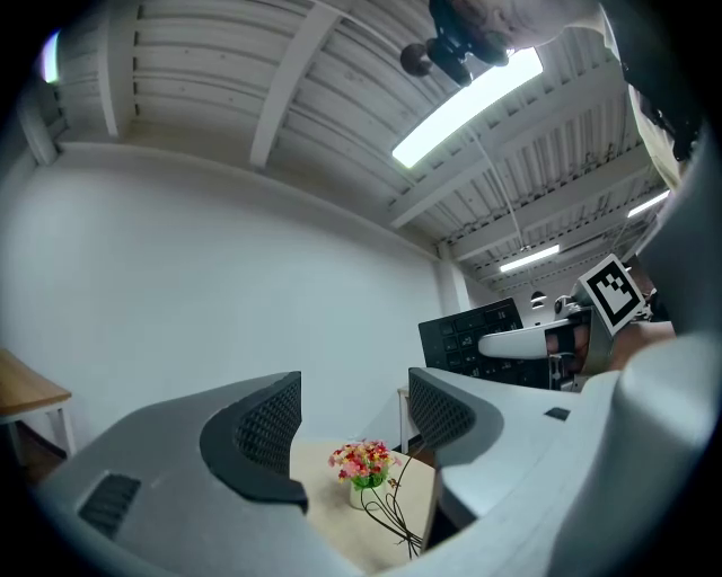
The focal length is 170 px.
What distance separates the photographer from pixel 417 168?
1.65 metres

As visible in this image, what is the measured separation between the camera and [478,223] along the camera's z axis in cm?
247.2

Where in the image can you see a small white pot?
(359, 496)

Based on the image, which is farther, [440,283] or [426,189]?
[440,283]

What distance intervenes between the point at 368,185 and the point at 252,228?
1411mm

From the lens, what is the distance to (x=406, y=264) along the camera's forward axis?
236.8cm

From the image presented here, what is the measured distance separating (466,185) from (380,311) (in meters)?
1.98

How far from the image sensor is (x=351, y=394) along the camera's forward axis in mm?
1335

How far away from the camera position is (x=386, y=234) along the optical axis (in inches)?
86.85

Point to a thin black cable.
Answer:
(388,520)

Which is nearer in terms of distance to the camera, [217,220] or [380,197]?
[217,220]

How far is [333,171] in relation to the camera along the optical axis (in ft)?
5.50

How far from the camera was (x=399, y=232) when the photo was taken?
2.28 metres

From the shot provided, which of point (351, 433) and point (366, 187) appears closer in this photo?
point (351, 433)

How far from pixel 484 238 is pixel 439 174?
1.62 meters

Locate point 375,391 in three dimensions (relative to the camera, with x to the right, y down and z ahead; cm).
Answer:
(15.6, 101.2, 148.3)

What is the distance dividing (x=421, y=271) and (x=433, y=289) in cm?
39.4

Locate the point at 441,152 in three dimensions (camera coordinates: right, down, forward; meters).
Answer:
(0.887, -1.443, 1.437)

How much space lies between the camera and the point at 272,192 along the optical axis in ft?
4.53
